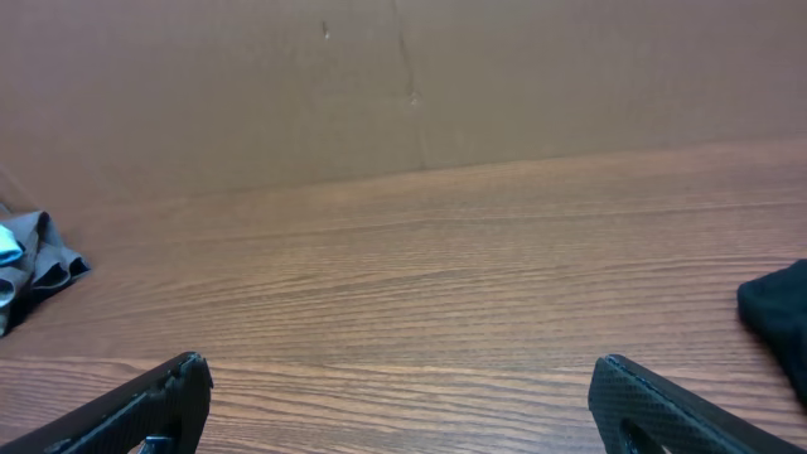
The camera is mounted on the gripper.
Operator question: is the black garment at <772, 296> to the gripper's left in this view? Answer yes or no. No
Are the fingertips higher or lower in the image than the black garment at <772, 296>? Lower
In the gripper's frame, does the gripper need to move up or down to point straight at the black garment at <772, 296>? Down
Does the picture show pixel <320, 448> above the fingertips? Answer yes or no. No
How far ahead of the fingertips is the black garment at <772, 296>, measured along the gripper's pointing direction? 162 mm
